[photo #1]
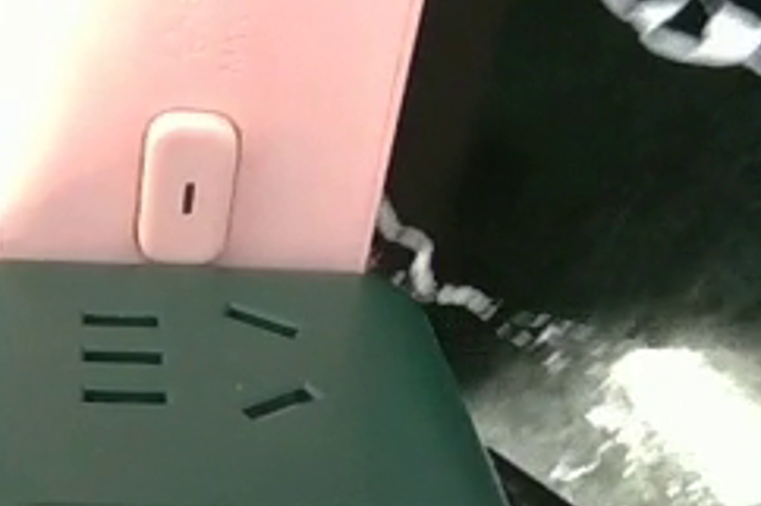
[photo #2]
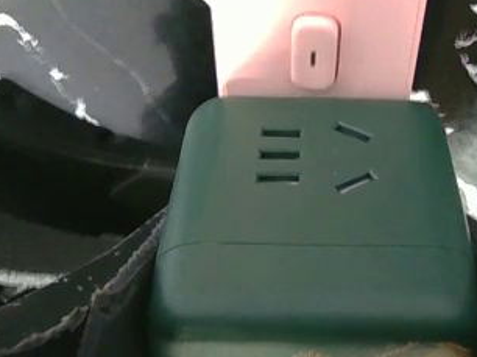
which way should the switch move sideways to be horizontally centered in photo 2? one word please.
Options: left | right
left
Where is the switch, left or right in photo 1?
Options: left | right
left
